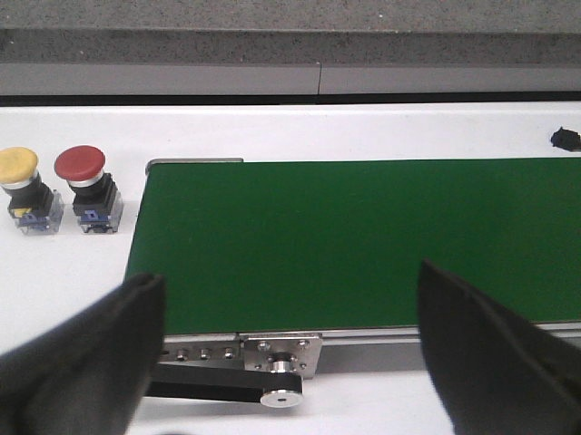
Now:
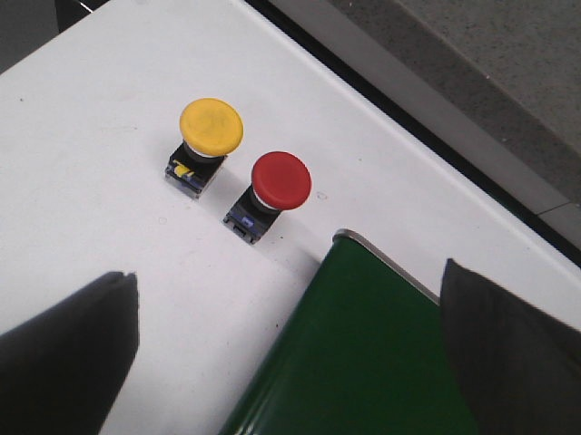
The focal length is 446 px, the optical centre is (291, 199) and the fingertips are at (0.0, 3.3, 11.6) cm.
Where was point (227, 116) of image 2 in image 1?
[18, 152]
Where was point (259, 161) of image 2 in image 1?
[56, 162]
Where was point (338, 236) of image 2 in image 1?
[148, 168]
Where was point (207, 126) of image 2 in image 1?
[5, 164]
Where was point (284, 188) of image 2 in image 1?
[82, 165]
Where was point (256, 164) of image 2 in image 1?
[55, 164]
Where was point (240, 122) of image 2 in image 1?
[29, 151]
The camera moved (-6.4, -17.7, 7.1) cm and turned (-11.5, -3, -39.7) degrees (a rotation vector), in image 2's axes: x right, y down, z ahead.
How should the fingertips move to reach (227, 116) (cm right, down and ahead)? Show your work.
In image 1: (18, 152)
Lens distortion: small
With the camera's turn undone = (18, 152) rotated by (11.5, 3, 39.7) degrees = (154, -101)
Parallax in y = -101 - 116 = -217 px
Pixels from centre = -101 - 199 = -300 px
Depth = (focal length * move down - pixels from centre * move ahead) / parallax = (446 * (-17.7) - (-300) * 7.1) / (-217) = (-7894.2 - (-2130)) / (-217) = -5764.2 / (-217) = 26.6 cm
Right of the camera = (x - centre x) * depth / focal length = (227 - 291) * 26.6 / 446 = -3.8 cm
Down from the camera = (y - centre y) * depth / focal length = (116 - 199) * 26.6 / 446 = -5.0 cm
Offset = (right, down, depth) - fingertips = (-3.8, -5.0, 26.6) - (0.0, 3.3, 11.6) = (-3.8, -8.3, 15.0) cm
Between the fingers? no
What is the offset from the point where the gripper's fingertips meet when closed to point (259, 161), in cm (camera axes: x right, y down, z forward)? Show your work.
In image 1: (56, 162)
Lens distortion: small
With the camera's turn undone = (56, 162) rotated by (11.5, 3, 39.7) degrees = (179, -66)
Parallax in y = -66 - 161 = -227 px
Pixels from centre = -66 - 199 = -265 px
Depth = (focal length * move down - pixels from centre * move ahead) / parallax = (446 * (-17.7) - (-265) * 7.1) / (-227) = (-7894.2 - (-1881.5)) / (-227) = -6012.7 / (-227) = 26.5 cm
Right of the camera = (x - centre x) * depth / focal length = (259 - 291) * 26.5 / 446 = -1.9 cm
Down from the camera = (y - centre y) * depth / focal length = (161 - 199) * 26.5 / 446 = -2.3 cm
Offset = (right, down, depth) - fingertips = (-1.9, -2.3, 26.5) - (0.0, 3.3, 11.6) = (-1.9, -5.6, 14.9) cm
Between the fingers? no
